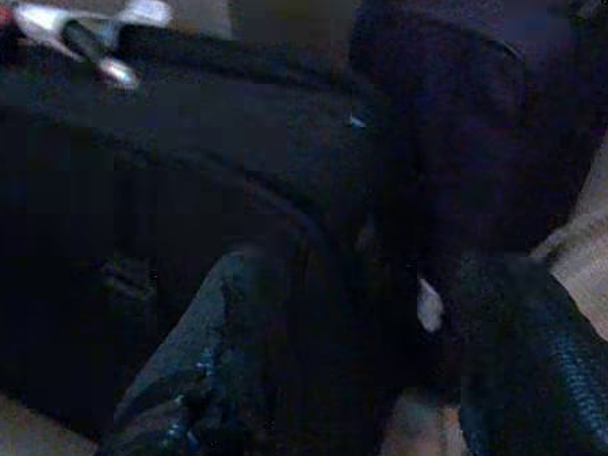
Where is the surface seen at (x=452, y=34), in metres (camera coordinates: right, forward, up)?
(0.129, 0.467, 0.167)

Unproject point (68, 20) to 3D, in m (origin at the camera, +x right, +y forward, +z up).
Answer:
(-0.201, 0.479, 0.178)

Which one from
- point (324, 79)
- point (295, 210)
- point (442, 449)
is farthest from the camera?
point (442, 449)

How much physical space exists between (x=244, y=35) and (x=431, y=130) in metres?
0.258

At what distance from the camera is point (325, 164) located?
15.35 inches

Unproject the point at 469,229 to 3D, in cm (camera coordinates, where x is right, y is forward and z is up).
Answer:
(16.5, 54.1, -0.1)

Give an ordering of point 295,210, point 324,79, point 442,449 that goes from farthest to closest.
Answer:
point 442,449
point 324,79
point 295,210

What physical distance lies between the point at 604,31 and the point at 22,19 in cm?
54.9

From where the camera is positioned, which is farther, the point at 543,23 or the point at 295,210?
the point at 543,23

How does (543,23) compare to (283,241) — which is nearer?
(283,241)

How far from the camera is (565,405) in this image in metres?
0.062

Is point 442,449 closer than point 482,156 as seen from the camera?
No

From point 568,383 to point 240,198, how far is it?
315mm

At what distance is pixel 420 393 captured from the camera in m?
0.791

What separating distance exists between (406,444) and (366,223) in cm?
44.7

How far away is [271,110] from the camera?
17.02 inches

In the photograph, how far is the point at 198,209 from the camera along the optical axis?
382 millimetres

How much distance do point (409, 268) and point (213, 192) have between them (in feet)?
0.839

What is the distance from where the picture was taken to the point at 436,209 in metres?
0.549

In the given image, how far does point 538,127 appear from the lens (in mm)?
492

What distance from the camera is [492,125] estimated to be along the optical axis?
477 mm

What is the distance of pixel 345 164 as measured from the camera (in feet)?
1.313

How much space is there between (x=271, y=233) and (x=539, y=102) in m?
0.274
